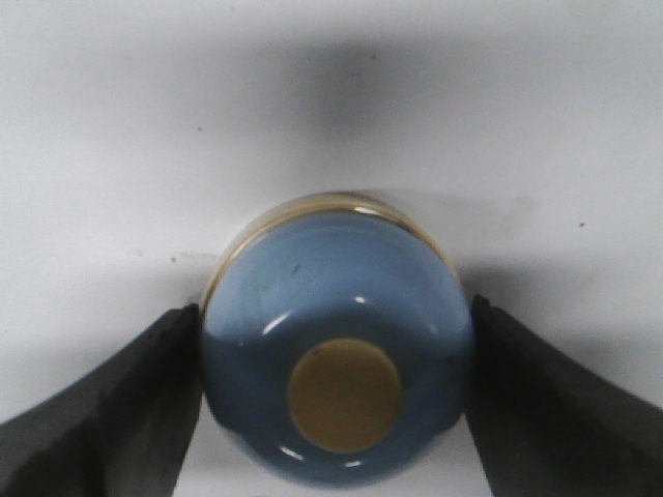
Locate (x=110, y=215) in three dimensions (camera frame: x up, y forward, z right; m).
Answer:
(0.002, 0.128, -0.055)

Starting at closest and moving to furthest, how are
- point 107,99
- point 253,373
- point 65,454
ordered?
point 65,454 → point 253,373 → point 107,99

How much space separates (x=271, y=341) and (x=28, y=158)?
80mm

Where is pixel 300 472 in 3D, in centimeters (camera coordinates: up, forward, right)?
(-4.7, 9.7, -0.6)

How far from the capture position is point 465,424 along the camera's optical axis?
137 mm

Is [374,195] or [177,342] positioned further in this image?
[374,195]

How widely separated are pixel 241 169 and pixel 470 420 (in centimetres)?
7.9

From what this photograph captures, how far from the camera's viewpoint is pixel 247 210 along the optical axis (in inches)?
5.08

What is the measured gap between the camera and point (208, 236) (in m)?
0.13

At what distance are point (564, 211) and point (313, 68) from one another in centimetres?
7.5

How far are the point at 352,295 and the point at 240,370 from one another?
2.5 centimetres

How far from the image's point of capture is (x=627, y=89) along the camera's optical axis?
131 mm

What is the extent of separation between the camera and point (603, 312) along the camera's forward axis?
0.14 meters

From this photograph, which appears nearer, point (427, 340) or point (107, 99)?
point (427, 340)

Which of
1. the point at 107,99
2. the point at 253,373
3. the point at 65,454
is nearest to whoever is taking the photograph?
the point at 65,454

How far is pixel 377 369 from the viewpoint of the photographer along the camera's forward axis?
0.09 m

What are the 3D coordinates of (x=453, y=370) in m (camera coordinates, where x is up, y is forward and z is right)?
(-0.028, 0.098, 0.023)

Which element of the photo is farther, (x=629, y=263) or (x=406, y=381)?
(x=629, y=263)

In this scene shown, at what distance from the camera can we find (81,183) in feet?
0.41

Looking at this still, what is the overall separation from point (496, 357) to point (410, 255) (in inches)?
1.00

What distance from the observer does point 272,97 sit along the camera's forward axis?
0.13 meters

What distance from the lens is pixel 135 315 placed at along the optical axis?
13.1 centimetres

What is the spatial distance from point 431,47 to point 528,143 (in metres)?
0.04
